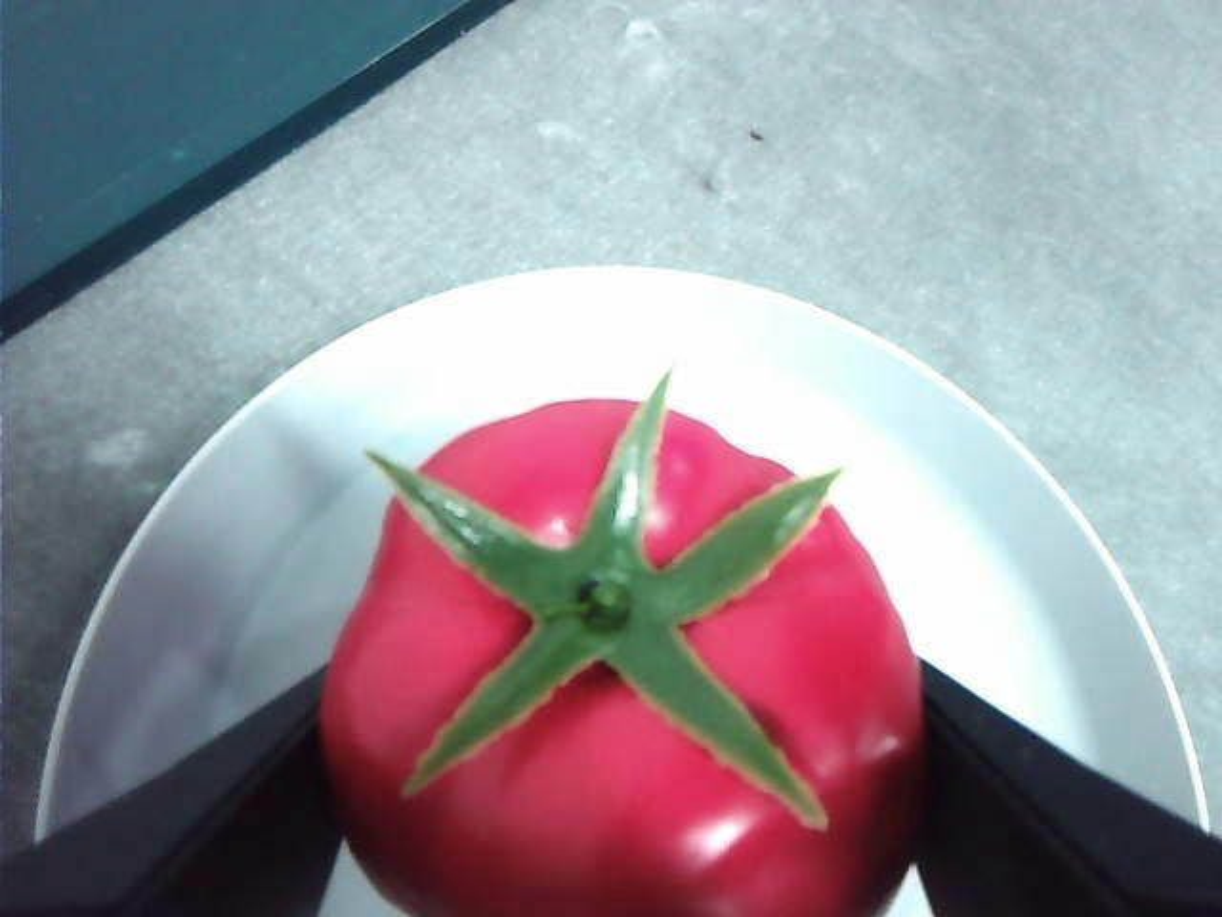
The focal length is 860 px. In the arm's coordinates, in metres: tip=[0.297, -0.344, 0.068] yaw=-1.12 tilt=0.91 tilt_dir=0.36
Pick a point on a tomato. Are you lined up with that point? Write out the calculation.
Tomato: at (621, 734)
Going straight down, the gripper lands at: (632, 667)
Offset right in the picture ≈ -0.004 m
Offset up in the picture ≈ -0.016 m
Picture right, in the arm's axes = (cos(yaw), sin(yaw)) = (cos(-1.12), sin(-1.12)) = (0.436, -0.900)
Picture up, in the arm's axes = (-sin(yaw), cos(yaw)) = (0.900, 0.436)
Move = offset right × picture right + offset up × picture up = -0.004 × (0.436, -0.900) + (-0.016) × (0.900, 0.436) = (-0.016, -0.003) m
New position = tip + move = (0.297, -0.344) + (-0.016, -0.003) = (0.281, -0.347) m
Length of the move = √((-0.016)² + (-0.003)²) = 0.016 m
Lined up (within 0.02 m)? 0.016 < 0.02, so yes
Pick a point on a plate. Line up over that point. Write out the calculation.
Plate: at (993, 518)
Going straight down, the gripper lands at: (632, 667)
Offset right in the picture ≈ 0.079 m
Offset up in the picture ≈ 0.044 m
Picture right, in the arm's axes = (cos(yaw), sin(yaw)) = (cos(-1.12), sin(-1.12)) = (0.436, -0.900)
Picture up, in the arm's axes = (-sin(yaw), cos(yaw)) = (0.900, 0.436)
Move = offset right × picture right + offset up × picture up = 0.079 × (0.436, -0.900) + 0.044 × (0.900, 0.436) = (0.074, -0.052) m
New position = tip + move = (0.297, -0.344) + (0.074, -0.052) = (0.371, -0.396) m
Length of the move = √(0.074² + (-0.052)²) = 0.090 m
Lined up already (within 0.02 m)? 0.090 ≥ 0.02, so no
